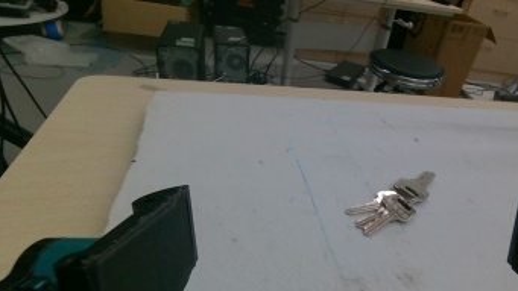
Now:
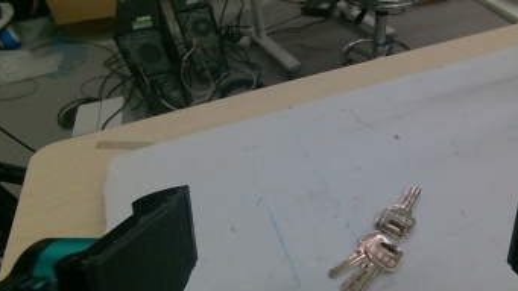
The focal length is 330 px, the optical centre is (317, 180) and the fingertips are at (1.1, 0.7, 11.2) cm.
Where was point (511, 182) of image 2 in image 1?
[513, 190]
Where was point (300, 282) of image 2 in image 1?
[317, 211]
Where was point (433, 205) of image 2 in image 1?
[445, 189]
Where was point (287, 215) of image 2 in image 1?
[313, 165]
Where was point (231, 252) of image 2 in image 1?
[256, 177]
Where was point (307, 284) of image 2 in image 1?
[324, 213]
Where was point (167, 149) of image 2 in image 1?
[209, 98]
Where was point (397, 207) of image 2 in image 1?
[414, 180]
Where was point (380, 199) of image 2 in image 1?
[398, 173]
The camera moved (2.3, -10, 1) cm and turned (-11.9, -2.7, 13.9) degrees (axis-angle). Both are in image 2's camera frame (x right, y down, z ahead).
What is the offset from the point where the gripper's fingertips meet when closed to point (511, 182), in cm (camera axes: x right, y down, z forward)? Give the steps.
In image 1: (513, 190)
Lens distortion: small
With the camera's turn undone = (513, 190) rotated by (11.9, 2.7, -13.9) degrees = (529, 68)
Shift in y = 68 − 182 = -114 px
Pixels from centre = 68 − 180 = -112 px
Depth = (focal length × move down − pixels from centre × move ahead) / shift = (330 × (-10) − (-112) × 1) / (-114) = (-3300 − (-112)) / (-114) = -3188 / (-114) = 28.0 cm
Right of the camera = (x − centre x) × depth / focal length = (511 − 317) × 28.0 / 330 = 16.5 cm
Down from the camera = (y − centre y) × depth / focal length = (182 − 180) × 28.0 / 330 = 0.2 cm
From the fingertips = (right, down, depth) − fingertips = (16.5, 0.2, 28.0) − (1.1, 0.7, 11.2) = (15.4, -0.5, 16.8) cm
Would closing now pinch that exact spot? no
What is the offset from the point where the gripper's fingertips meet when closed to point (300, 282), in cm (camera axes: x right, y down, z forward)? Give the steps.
In image 1: (317, 211)
Lens distortion: small
With the camera's turn undone = (317, 211) rotated by (11.9, 2.7, -13.9) degrees = (332, 140)
Shift in y = 140 − 282 = -142 px
Pixels from centre = 140 − 180 = -40 px
Depth = (focal length × move down − pixels from centre × move ahead) / shift = (330 × (-10) − (-40) × 1) / (-142) = (-3300 − (-40)) / (-142) = -3260 / (-142) = 23.0 cm
Right of the camera = (x − centre x) × depth / focal length = (300 − 317) × 23.0 / 330 = -1.2 cm
Down from the camera = (y − centre y) × depth / focal length = (282 − 180) × 23.0 / 330 = 7.1 cm
From the fingertips = (right, down, depth) − fingertips = (-1.2, 7.1, 23.0) − (1.1, 0.7, 11.2) = (-2.3, 6.4, 11.8) cm
Would closing now pinch that exact spot? no
